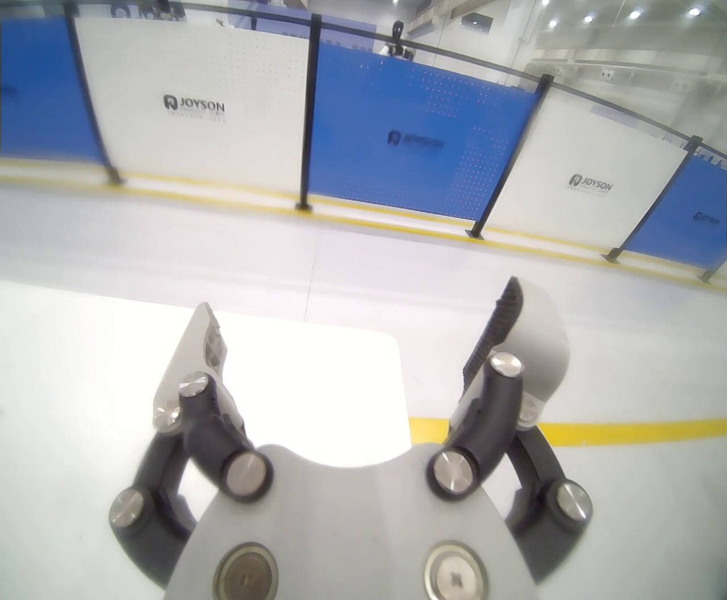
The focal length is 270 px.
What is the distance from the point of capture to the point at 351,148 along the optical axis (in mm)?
1902

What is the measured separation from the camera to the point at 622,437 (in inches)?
42.28

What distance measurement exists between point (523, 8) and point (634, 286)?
2.195m

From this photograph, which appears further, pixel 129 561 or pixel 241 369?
pixel 241 369

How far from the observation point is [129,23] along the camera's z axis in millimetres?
1416

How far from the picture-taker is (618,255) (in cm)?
245.0

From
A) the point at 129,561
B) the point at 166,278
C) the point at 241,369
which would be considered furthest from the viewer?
the point at 166,278

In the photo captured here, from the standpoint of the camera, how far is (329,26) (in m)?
1.493

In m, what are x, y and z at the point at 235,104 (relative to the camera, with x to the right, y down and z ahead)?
(-0.776, -1.217, 1.726)

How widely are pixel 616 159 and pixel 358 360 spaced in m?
2.722

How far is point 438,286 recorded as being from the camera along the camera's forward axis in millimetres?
1654

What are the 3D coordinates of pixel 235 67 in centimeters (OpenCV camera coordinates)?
(-72.7, -136.7, 159.4)

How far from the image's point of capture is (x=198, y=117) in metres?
1.772

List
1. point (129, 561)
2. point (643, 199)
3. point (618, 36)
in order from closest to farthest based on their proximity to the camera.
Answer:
1. point (129, 561)
2. point (618, 36)
3. point (643, 199)

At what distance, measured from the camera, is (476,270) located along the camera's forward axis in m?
1.859

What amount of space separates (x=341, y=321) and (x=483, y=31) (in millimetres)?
2032

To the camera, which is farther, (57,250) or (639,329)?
(639,329)

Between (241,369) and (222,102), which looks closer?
(241,369)

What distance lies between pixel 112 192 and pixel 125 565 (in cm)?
241.2

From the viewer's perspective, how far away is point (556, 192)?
6.928 ft

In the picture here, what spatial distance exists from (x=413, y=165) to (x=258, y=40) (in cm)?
121.7

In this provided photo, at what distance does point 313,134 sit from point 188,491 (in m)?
2.028

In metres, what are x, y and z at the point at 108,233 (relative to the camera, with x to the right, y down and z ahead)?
(-1.453, -0.340, 1.556)
